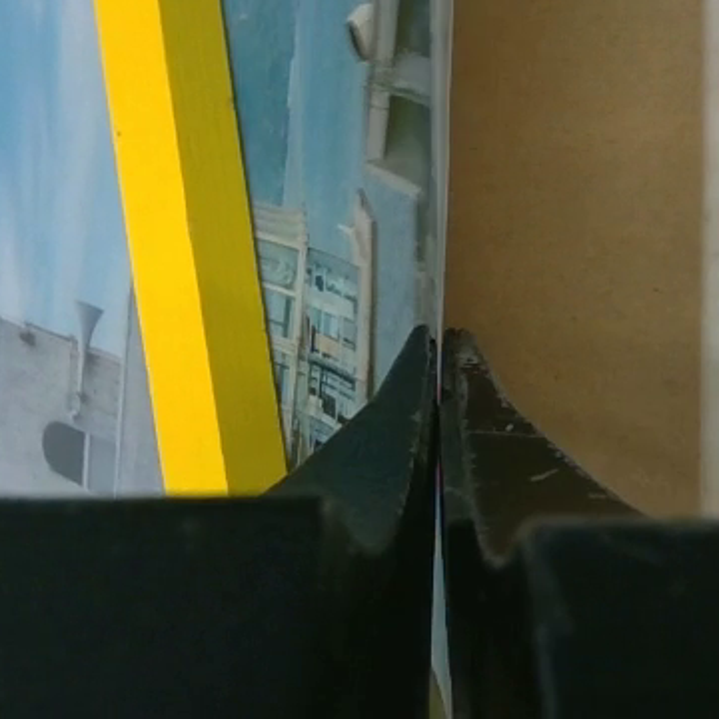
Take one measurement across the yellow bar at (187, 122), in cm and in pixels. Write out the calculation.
Real size ≈ 2.7 cm
Opposite edges: (115, 132), (234, 116)
Size in the image = √((234 − 115)² + (132 − 116)²) = 120 px
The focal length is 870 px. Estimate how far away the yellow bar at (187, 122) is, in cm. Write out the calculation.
Depth = focal length × real size / size in the image = 870 × 2.7 / 120 = 19.6 cm
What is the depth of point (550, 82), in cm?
16.9
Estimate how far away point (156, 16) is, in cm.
18.5
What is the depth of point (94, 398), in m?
0.226
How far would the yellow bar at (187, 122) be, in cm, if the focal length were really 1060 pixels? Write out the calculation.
Depth = focal length × real size / size in the image = 1060 × 2.7 / 120 = 23.9 cm
